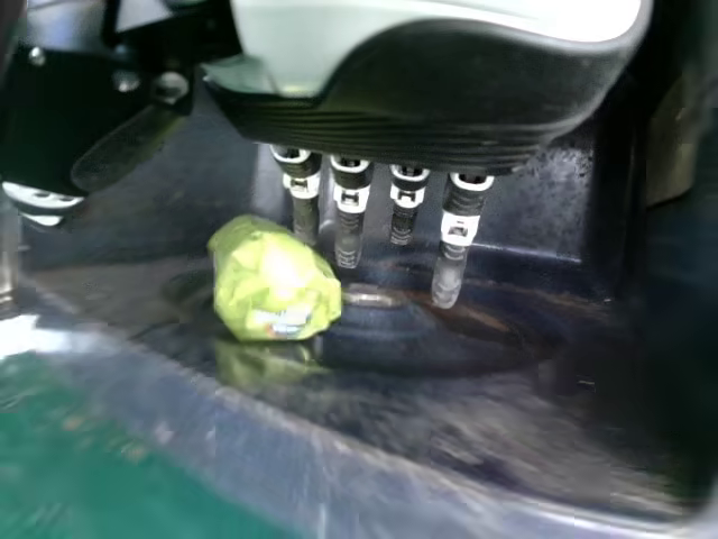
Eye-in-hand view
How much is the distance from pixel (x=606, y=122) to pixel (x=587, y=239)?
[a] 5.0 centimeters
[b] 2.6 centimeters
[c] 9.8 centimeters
[c]
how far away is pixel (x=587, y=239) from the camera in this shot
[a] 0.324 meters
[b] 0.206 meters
[a]
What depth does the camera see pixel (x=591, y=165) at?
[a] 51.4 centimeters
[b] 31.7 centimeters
[b]
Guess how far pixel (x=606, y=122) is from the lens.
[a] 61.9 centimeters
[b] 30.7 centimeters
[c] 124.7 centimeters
[b]
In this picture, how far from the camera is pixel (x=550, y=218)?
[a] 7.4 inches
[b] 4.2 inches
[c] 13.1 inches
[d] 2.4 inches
[c]
